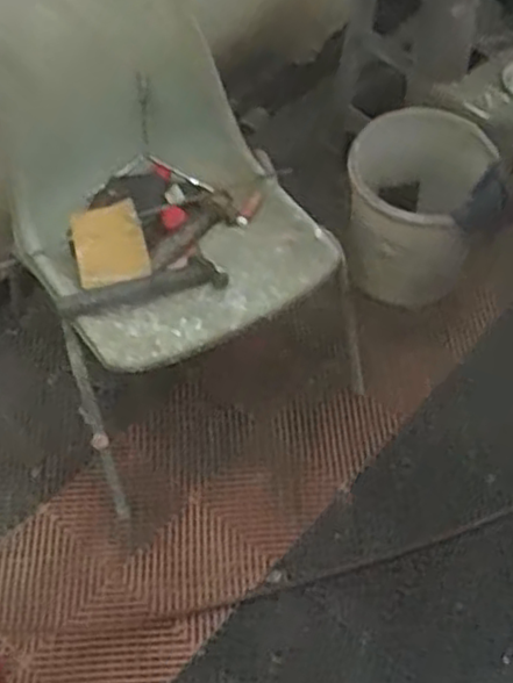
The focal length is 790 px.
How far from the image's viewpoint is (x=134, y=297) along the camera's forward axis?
4.255 ft

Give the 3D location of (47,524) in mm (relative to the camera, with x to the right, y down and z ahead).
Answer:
(-383, 336, 1447)

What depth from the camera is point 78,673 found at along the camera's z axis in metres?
1.29

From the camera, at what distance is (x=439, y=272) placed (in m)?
1.62

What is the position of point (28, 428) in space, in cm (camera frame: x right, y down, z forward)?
(-43.4, 16.6, 151.8)

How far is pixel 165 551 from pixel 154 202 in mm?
627

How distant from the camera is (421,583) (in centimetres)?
138.6

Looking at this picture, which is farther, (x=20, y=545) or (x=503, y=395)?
(x=503, y=395)

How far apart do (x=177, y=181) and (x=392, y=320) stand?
22.52 inches

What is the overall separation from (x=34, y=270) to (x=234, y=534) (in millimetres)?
582

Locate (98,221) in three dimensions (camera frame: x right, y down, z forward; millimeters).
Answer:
(-260, -198, 1334)

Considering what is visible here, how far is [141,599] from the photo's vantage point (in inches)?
54.05

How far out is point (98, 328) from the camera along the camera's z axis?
4.117 ft

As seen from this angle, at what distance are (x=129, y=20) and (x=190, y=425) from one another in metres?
0.73

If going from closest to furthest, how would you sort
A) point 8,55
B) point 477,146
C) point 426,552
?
point 8,55 < point 426,552 < point 477,146

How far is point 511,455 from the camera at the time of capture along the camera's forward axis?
4.961 ft

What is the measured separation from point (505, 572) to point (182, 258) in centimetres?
81.2

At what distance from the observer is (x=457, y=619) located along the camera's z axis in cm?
135.2

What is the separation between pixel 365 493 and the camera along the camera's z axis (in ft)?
4.88

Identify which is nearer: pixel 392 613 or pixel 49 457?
pixel 392 613

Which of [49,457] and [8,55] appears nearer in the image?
[8,55]

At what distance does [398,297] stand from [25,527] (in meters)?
0.90

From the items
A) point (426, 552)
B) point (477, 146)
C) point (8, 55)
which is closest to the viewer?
point (8, 55)
